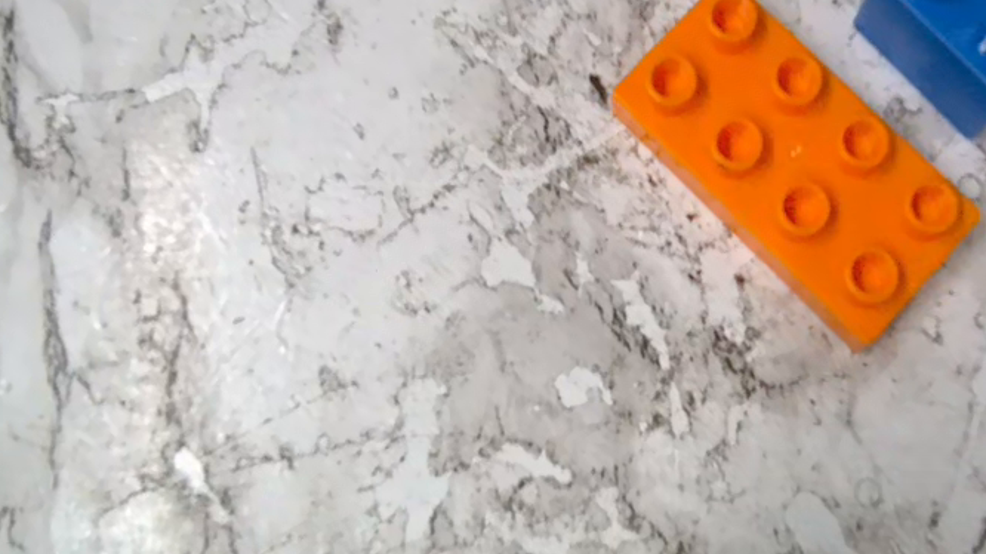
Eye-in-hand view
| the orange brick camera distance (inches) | 7 |
